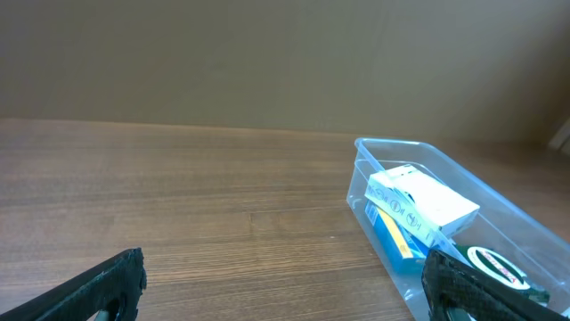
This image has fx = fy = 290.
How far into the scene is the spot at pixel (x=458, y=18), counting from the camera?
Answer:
about 57.1 cm
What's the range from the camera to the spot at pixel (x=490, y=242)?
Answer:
about 33.2 cm
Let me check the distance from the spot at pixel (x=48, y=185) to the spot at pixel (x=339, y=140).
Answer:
about 51.3 cm
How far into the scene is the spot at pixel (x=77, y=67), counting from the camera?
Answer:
about 48.7 cm
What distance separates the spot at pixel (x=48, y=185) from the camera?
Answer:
about 37.1 cm
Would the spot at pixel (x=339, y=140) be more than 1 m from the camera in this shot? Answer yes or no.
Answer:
no
